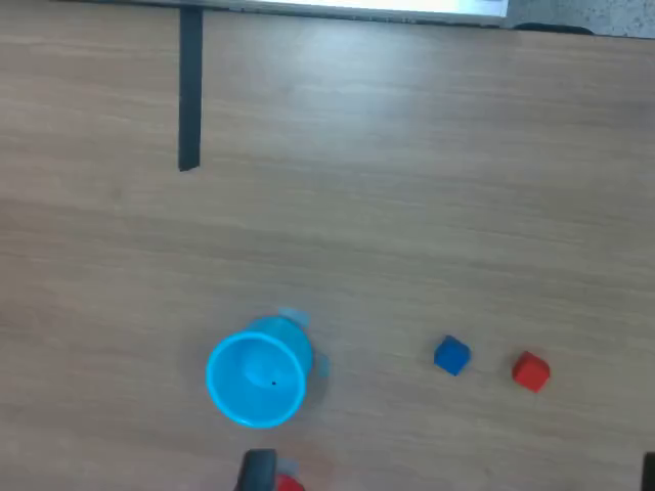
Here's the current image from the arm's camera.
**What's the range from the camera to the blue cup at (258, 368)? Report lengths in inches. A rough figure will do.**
27in

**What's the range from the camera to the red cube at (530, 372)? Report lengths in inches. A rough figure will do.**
24in

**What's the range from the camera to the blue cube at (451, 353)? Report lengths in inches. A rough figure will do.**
24in

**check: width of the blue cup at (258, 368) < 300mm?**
yes

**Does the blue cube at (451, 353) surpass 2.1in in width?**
no

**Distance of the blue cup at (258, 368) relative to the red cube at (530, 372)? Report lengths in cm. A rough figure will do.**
28cm

